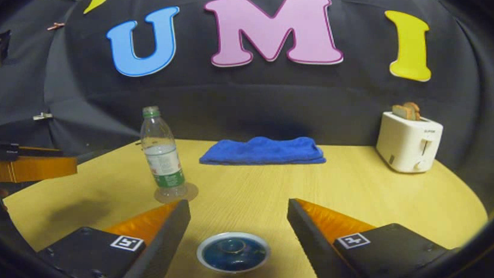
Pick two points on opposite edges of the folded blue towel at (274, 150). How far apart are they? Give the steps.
True span: about 32.2 cm
Opposite edges: (207, 150), (321, 150)
Apparent span = 321 - 207 = 114 px
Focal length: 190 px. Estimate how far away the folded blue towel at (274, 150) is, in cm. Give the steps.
Distance from the camera = focal length * true span / apparent span = 190 * 32.2 / 114 = 53.7 cm
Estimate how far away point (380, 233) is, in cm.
6.7
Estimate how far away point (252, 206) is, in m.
0.32
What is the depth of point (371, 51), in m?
0.39
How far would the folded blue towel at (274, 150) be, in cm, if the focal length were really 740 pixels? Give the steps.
Distance from the camera = focal length * true span / apparent span = 740 * 32.2 / 114 = 209.0 cm
